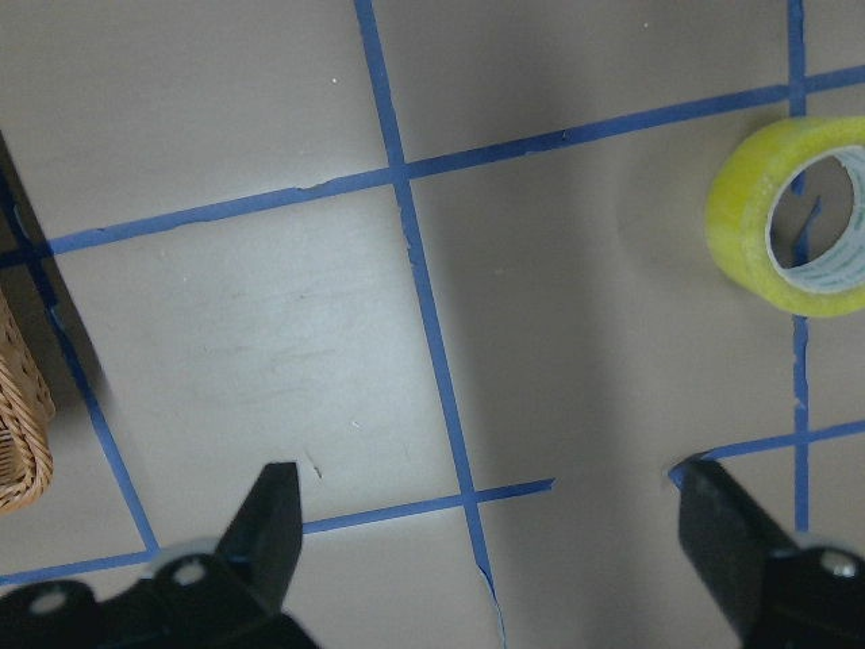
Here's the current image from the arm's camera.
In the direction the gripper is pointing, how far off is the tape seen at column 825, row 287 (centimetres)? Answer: about 21.2 cm
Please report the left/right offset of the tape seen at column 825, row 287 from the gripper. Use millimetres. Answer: 201 mm right
